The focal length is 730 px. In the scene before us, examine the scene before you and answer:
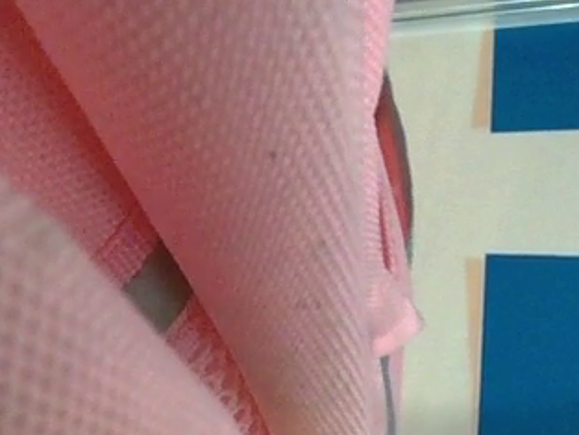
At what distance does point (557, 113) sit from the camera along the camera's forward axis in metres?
0.685

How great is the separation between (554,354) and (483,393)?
0.066m

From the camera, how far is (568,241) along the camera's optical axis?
0.665 m

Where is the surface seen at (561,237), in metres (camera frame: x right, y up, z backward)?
(0.230, -0.019, -0.667)

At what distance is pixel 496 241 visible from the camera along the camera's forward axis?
67.9cm

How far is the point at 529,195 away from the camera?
0.679 meters

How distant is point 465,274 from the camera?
680 millimetres

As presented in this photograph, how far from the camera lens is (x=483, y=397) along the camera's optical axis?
0.659m

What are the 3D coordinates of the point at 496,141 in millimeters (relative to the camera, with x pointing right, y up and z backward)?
(182, 66, -693)

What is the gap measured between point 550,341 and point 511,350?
32mm

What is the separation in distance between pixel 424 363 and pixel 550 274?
0.131m

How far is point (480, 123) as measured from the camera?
2.295ft

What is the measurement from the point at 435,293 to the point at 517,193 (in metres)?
0.112

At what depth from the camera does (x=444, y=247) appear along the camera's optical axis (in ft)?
2.258

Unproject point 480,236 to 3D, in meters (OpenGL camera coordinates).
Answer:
(0.167, -0.018, -0.683)

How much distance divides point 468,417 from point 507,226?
17.1 cm

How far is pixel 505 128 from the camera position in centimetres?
69.4
